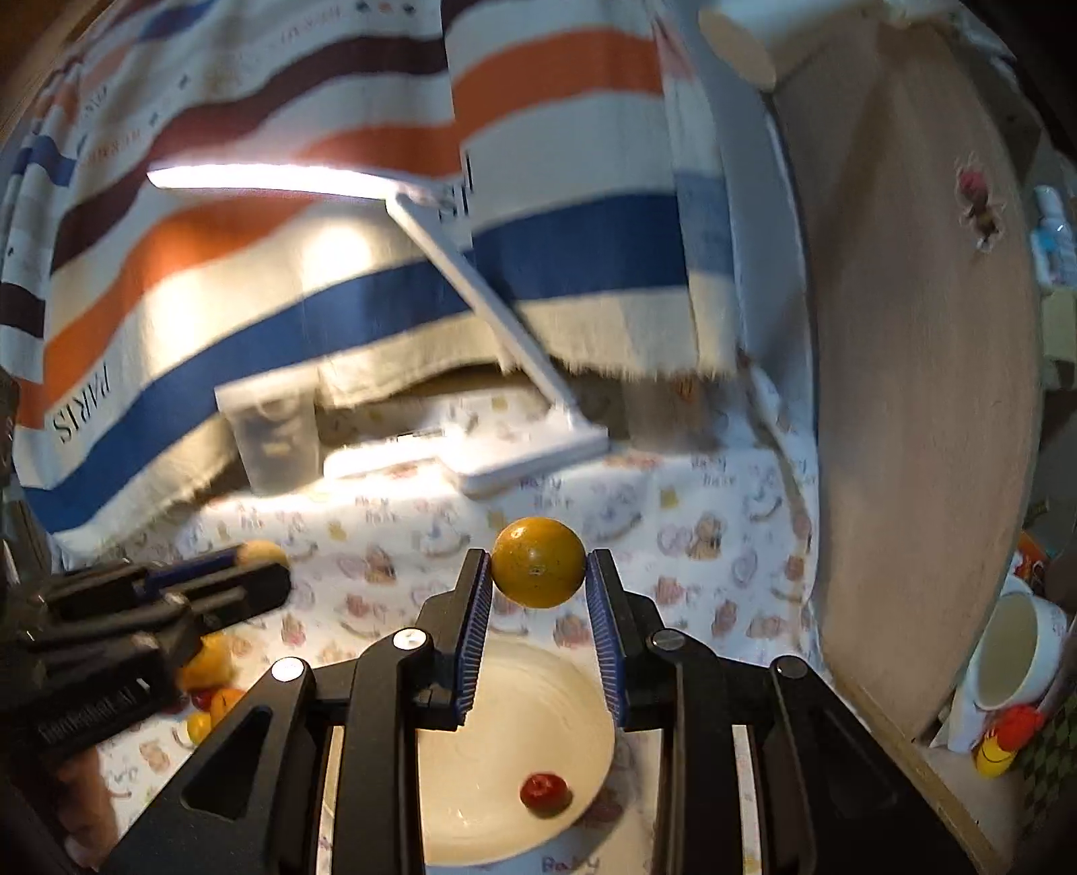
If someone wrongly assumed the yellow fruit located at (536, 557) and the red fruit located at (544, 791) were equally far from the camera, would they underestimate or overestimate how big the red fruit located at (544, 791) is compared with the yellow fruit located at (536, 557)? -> underestimate
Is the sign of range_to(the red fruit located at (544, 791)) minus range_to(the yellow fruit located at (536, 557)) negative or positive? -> positive
